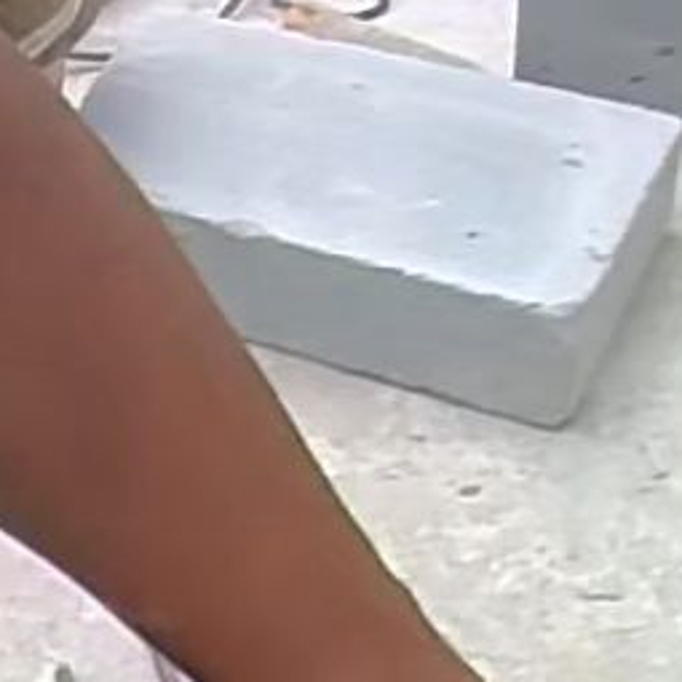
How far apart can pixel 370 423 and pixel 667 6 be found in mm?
335

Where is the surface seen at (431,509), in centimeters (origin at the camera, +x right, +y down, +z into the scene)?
(4.3, 8.0, 74.4)

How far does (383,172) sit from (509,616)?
0.25 metres

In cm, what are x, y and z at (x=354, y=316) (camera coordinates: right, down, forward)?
(0.7, -1.2, 78.6)

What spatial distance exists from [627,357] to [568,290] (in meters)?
0.08

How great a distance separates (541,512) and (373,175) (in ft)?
0.66

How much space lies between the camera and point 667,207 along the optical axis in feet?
3.01

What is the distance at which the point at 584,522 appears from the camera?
72.5 cm

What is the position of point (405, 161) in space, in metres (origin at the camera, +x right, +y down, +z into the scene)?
(0.034, -0.095, 0.823)

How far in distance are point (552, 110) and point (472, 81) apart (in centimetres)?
5.7

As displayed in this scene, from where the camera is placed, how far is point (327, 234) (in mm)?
785

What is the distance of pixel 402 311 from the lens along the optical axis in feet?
2.55

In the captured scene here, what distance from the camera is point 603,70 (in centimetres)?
95.7

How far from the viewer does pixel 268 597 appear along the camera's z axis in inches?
13.24

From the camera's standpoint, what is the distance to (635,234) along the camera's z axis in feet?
2.60

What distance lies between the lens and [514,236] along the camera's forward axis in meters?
0.78

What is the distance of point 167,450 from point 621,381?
1.676 feet

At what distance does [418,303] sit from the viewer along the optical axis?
0.77 meters
